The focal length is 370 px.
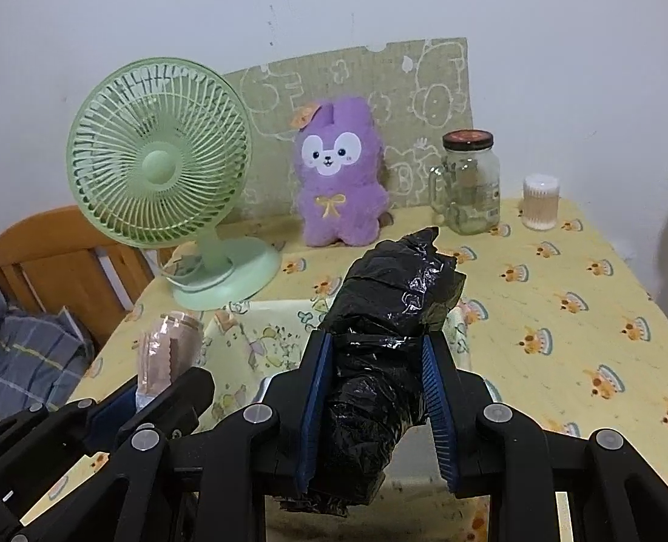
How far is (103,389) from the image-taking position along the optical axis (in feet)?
1.259

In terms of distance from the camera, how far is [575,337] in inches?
12.27

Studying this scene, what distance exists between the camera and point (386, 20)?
0.467 meters

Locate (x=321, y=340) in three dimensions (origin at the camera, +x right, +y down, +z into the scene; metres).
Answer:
(-0.004, 0.021, 0.113)

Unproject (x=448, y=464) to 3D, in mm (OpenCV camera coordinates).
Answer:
(23, 42, 70)

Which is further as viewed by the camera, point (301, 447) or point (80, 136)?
point (80, 136)

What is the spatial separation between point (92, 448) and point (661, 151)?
848 mm

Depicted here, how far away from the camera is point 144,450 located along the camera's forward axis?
0.067 meters

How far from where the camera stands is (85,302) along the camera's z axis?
867 millimetres

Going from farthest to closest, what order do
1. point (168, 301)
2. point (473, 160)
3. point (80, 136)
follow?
1. point (168, 301)
2. point (473, 160)
3. point (80, 136)

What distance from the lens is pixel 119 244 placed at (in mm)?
737

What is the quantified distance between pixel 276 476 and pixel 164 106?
373mm

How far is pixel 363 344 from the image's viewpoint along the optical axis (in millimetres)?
114

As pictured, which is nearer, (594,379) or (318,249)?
(594,379)

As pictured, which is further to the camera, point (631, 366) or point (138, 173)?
point (138, 173)

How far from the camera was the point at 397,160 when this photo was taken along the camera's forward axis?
0.591m

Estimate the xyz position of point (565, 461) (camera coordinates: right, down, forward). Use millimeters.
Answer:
(48, 42, 61)

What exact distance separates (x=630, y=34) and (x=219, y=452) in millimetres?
742

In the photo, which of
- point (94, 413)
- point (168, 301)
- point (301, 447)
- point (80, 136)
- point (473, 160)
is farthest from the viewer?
point (168, 301)

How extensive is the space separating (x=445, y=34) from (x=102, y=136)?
48.5 cm

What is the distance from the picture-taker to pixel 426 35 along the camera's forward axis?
0.471 m

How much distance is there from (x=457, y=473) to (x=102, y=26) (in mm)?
816

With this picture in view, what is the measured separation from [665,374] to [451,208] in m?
0.366
